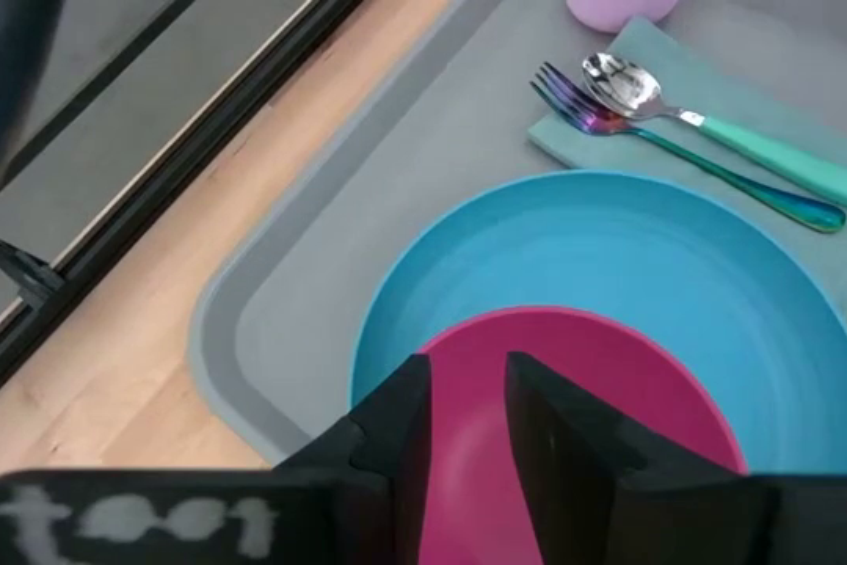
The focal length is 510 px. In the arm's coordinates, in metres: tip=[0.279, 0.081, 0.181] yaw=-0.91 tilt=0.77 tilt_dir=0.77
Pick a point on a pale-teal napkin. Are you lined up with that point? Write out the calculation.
Pale-teal napkin: pixel (846, 258)
Spot straight below the gripper: (480, 454)
Error right in the picture ≈ 0.210 m
Error up in the picture ≈ 0.104 m
Picture right, in the arm's axes = (cos(yaw), sin(yaw)) = (cos(-0.91), sin(-0.91)) = (0.614, -0.790)
Picture up, in the arm's axes = (-sin(yaw), cos(yaw)) = (0.790, 0.614)
Move = error right × picture right + error up × picture up = 0.210 × (0.614, -0.790) + 0.104 × (0.790, 0.614) = (0.211, -0.102) m
Goal = tip + move = (0.279, 0.081) + (0.211, -0.102) = (0.490, -0.021) m
Length of the move = √(0.211² + (-0.102)²) = 0.234 m
Lined up (within 0.02 m)? 0.234 ≥ 0.02, so no
